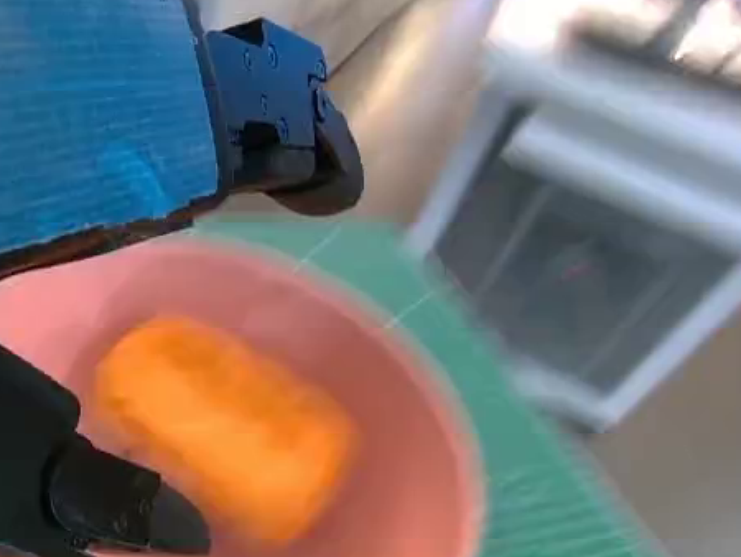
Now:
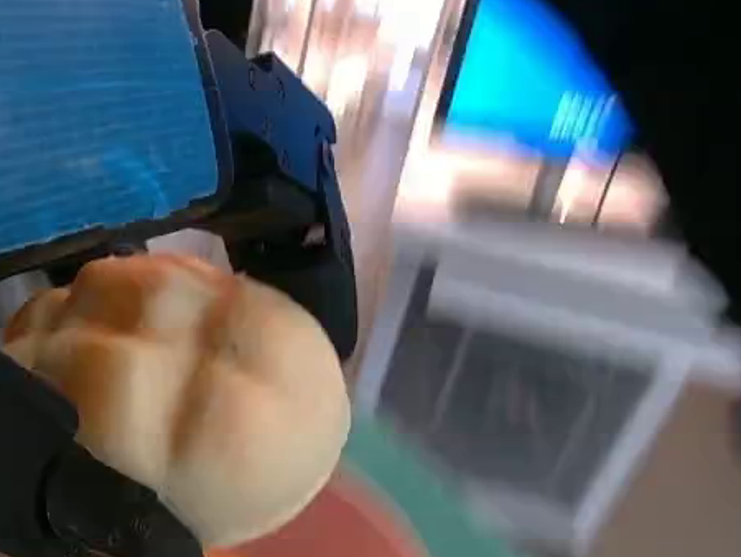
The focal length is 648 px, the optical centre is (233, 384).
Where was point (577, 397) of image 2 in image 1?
[645, 275]
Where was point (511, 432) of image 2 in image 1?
[565, 303]
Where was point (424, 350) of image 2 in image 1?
[490, 204]
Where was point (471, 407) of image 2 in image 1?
[529, 272]
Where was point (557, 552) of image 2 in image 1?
[584, 429]
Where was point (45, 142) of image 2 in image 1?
on the gripper
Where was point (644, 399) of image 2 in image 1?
[720, 285]
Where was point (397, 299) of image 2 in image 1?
[472, 143]
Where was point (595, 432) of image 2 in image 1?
[655, 314]
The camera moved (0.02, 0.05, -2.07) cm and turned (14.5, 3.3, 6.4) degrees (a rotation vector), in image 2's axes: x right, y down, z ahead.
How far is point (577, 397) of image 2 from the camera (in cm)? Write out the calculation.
Match in image 1: (645, 275)
Lens distortion: small
With the camera's turn undone = (645, 275) rotated by (-14.5, -3.3, -6.4) degrees = (583, 400)
Disparity in x = 583 - 577 = 6 px, too small to triangulate
Depth ≈ 110.2 cm
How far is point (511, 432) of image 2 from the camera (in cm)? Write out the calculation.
Match in image 1: (565, 303)
Lens distortion: small
With the camera's turn undone = (565, 303) rotated by (-14.5, -3.3, -6.4) degrees = (516, 434)
Disparity in x = 516 - 511 = 5 px, too small to triangulate
Depth ≈ 116.8 cm
